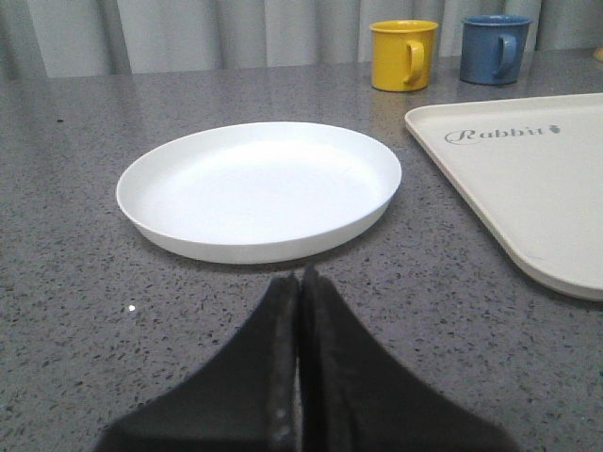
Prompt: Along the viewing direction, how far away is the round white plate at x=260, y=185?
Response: About 338 millimetres

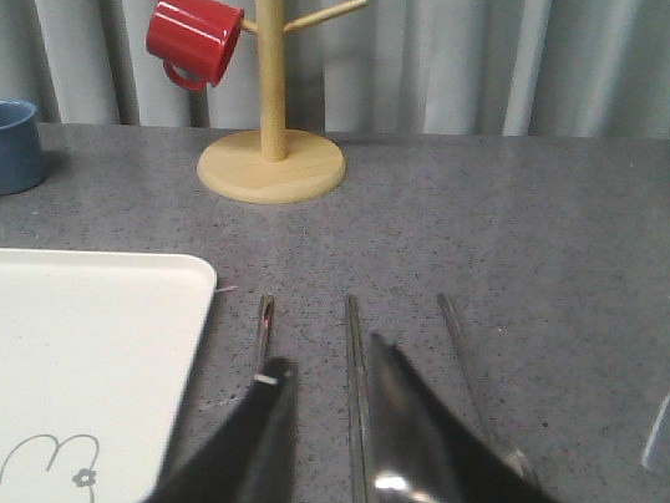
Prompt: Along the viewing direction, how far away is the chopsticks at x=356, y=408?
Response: About 365 millimetres

